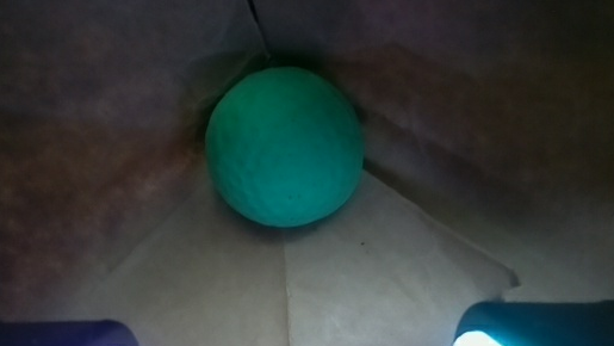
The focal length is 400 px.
Operator: To grasp the green ball, what opening width is needed? Answer in a sentence.
Robot: The real-world width of the green ball is close to 3.9 centimetres.
